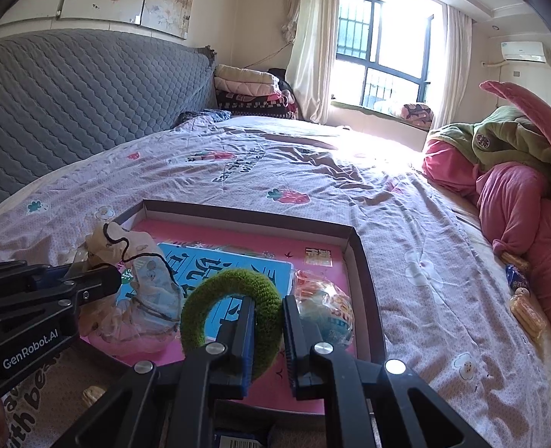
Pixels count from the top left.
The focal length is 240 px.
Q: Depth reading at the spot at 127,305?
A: around 12.9 cm
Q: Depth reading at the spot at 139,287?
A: around 13.5 cm
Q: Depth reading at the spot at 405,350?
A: around 16.1 cm
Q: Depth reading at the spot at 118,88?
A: around 70.7 cm
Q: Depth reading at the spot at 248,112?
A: around 173.9 cm
